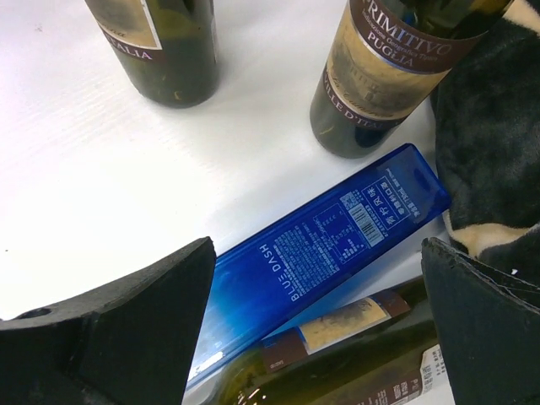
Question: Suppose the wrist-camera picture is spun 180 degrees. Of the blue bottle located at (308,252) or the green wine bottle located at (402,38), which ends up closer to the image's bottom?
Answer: the green wine bottle

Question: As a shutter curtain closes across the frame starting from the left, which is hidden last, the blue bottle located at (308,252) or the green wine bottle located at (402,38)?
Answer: the green wine bottle

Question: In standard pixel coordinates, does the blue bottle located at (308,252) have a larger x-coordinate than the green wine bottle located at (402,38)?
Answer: no

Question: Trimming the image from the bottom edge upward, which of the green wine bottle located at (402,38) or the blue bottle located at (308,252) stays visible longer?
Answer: the green wine bottle

